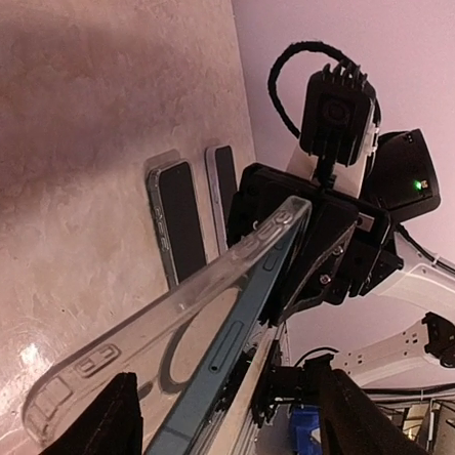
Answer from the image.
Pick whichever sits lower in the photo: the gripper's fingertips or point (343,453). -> point (343,453)
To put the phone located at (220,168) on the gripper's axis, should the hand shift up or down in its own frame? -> down
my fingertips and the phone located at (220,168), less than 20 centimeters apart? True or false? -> false
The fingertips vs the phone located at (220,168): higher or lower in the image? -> lower
